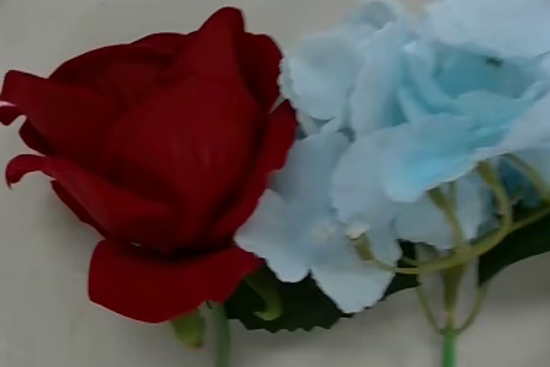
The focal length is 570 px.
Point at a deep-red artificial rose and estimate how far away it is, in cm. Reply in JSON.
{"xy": [159, 171], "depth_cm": 14.2}
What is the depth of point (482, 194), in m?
0.17
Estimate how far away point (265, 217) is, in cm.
14.9
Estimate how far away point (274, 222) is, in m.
0.15
